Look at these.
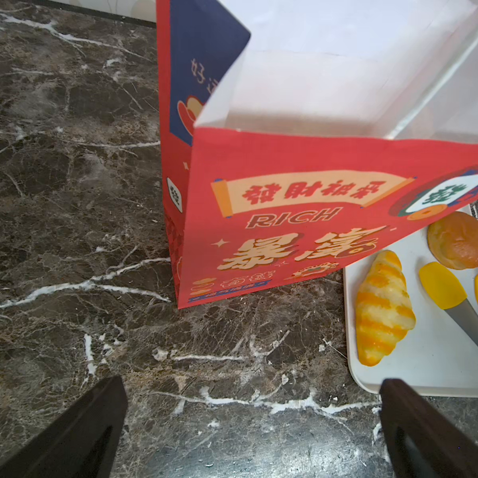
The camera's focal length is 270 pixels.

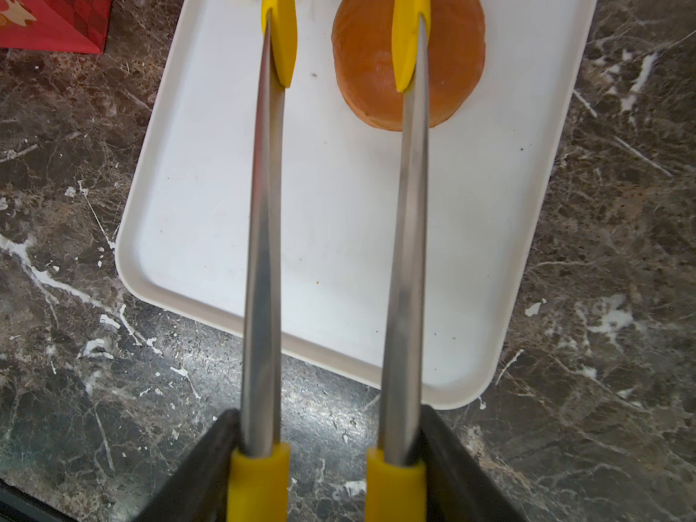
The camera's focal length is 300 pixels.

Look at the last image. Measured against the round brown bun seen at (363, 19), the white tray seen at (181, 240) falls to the left in the image.
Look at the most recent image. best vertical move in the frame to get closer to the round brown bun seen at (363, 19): up
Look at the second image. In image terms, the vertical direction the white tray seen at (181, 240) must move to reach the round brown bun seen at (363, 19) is up.
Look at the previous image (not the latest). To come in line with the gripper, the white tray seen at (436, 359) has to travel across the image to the left.
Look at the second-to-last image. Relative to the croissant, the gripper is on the left.
